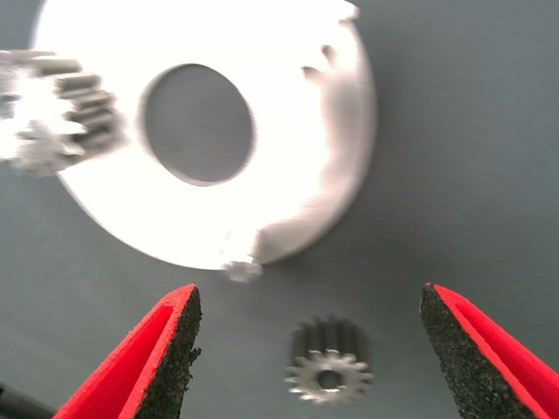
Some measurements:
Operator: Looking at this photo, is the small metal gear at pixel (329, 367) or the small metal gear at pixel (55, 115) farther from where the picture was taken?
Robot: The small metal gear at pixel (329, 367).
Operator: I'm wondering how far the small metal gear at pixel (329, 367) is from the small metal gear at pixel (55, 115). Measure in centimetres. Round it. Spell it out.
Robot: Fifteen centimetres.
